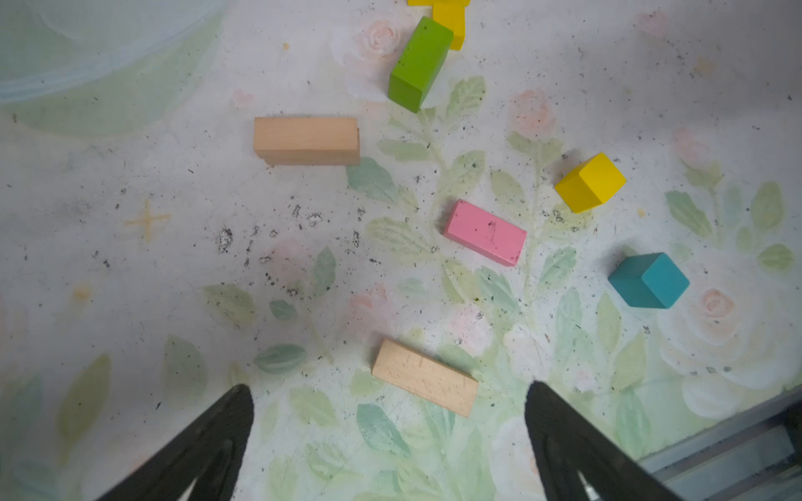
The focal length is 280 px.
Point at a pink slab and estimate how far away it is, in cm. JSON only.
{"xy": [486, 234], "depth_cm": 22.2}
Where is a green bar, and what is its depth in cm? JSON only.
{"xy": [416, 70], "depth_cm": 22.4}
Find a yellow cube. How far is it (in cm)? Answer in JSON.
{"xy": [591, 183], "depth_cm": 22.0}
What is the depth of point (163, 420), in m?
0.196
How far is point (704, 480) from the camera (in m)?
0.218
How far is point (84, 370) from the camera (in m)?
0.197
